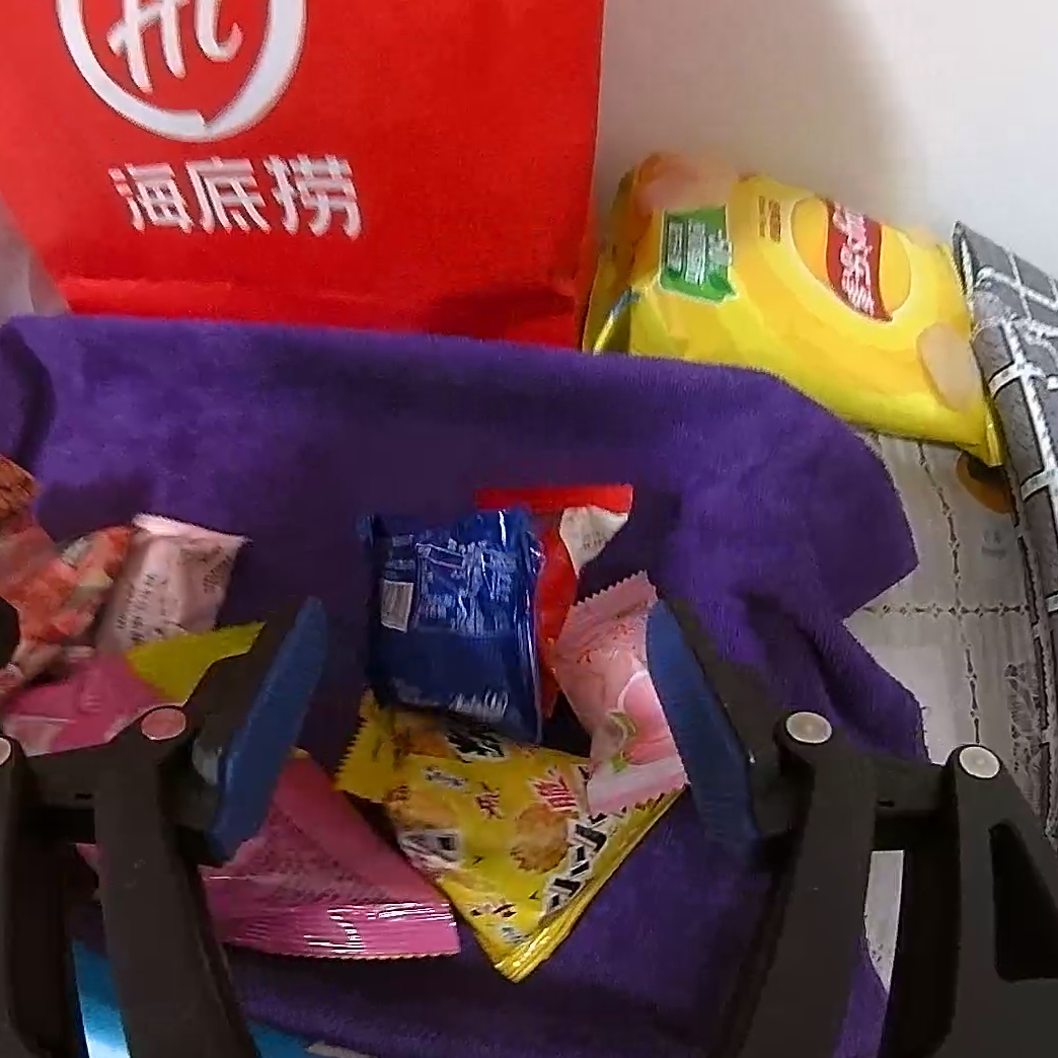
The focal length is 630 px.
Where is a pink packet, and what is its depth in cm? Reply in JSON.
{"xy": [600, 656], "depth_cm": 14.2}
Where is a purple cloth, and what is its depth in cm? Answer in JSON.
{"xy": [273, 436], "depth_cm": 22.3}
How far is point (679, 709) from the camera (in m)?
0.090
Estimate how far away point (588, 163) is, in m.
0.148
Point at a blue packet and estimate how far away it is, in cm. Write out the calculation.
Pixel: (453, 592)
Endpoints: (455, 522), (455, 713)
Apparent size = 713 - 522 = 191 px
Actual size ≈ 4.5 cm
Distance = focal length × actual size / apparent size = 630 × 4.5 / 191 = 14.8 cm
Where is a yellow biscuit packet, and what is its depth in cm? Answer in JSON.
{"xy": [453, 807], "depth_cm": 12.5}
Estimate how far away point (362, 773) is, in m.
0.130
